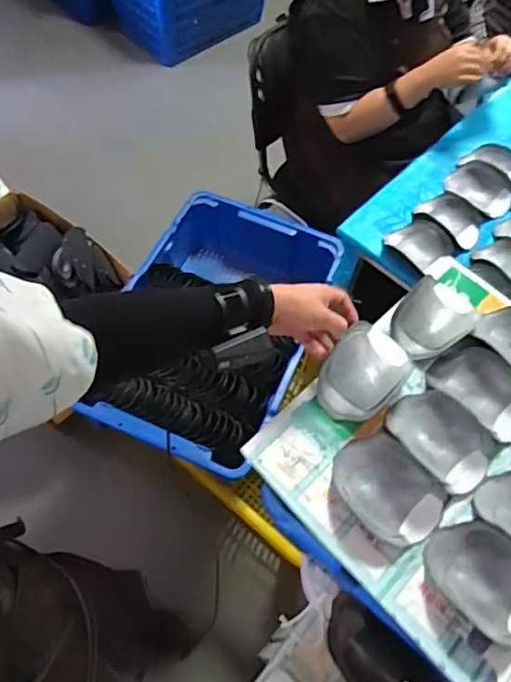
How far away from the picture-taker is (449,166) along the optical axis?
4.021ft

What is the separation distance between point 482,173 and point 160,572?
133.8 cm

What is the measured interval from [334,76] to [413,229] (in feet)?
1.578

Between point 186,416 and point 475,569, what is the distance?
2.162 ft

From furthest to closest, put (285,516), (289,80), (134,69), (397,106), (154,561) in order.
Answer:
1. (134,69)
2. (154,561)
3. (289,80)
4. (397,106)
5. (285,516)

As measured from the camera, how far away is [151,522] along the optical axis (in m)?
1.587

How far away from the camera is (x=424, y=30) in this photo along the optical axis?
4.207 feet

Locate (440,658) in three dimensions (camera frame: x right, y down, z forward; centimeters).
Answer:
(20.6, 35.3, 60.0)

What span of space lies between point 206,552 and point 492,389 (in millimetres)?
1074

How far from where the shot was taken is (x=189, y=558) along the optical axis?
155.5 cm

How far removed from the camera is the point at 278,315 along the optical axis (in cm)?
66.1

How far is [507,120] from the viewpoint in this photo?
1350 mm

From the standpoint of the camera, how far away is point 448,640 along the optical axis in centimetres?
61.0

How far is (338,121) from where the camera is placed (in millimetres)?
1295

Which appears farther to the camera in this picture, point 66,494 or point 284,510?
point 66,494

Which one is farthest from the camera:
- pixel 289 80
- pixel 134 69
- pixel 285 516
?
pixel 134 69

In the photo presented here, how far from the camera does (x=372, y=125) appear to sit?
128.4 centimetres

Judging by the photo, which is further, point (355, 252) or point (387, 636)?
point (355, 252)

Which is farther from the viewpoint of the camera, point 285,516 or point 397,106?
point 397,106

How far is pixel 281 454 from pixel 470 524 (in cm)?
24.4

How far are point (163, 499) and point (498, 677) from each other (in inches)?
45.00

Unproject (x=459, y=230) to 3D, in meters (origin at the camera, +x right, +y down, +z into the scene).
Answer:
(0.428, -0.230, 1.129)

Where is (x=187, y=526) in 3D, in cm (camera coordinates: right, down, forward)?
(-20.0, 54.4, 158.0)
